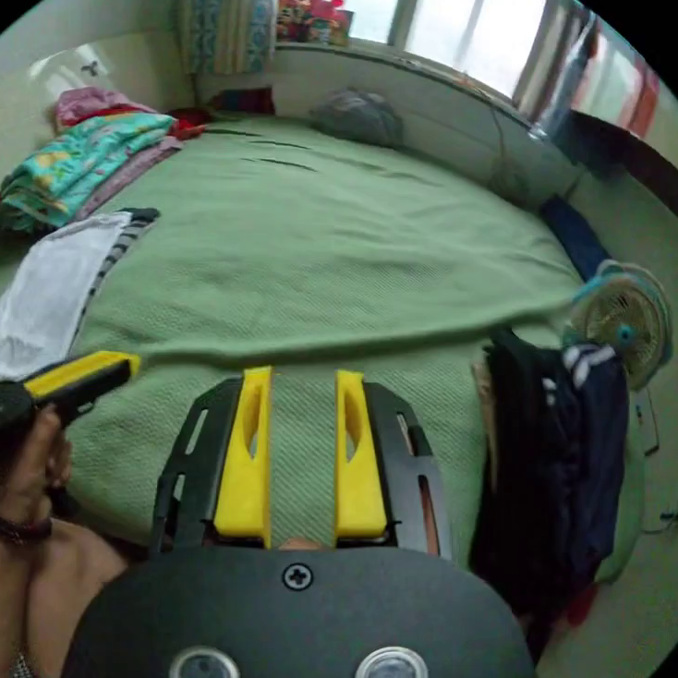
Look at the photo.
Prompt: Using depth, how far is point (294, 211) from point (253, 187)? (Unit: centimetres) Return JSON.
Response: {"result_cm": 16.8}

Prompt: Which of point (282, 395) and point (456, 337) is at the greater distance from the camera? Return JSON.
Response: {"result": "point (456, 337)"}

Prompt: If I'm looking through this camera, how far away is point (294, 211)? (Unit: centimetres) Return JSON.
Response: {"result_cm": 56.3}

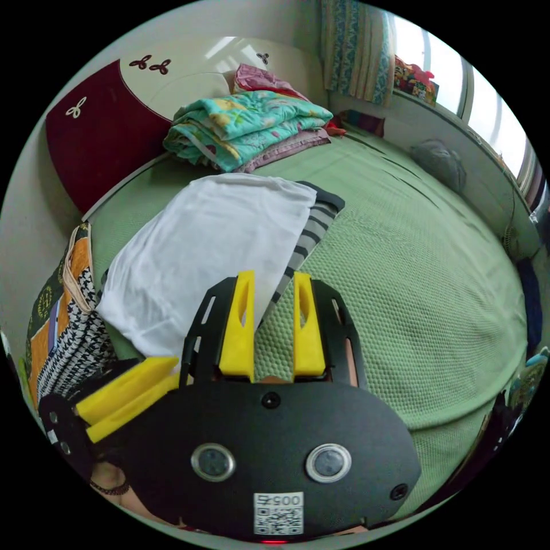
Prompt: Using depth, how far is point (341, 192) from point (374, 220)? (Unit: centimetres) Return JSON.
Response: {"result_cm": 11.9}

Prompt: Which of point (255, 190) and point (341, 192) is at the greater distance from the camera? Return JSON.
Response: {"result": "point (341, 192)"}

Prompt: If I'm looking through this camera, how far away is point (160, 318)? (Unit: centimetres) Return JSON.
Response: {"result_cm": 19.9}

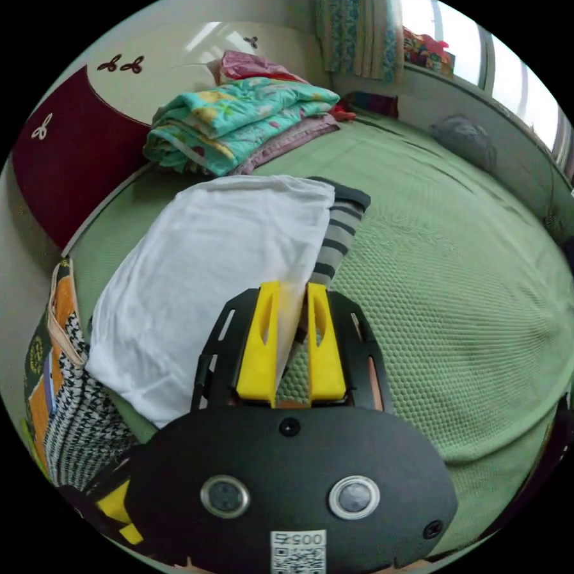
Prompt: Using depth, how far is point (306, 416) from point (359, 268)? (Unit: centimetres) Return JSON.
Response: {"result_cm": 20.3}

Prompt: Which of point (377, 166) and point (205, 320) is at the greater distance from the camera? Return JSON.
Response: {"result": "point (377, 166)"}

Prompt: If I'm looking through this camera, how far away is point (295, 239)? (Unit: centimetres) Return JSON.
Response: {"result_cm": 22.0}

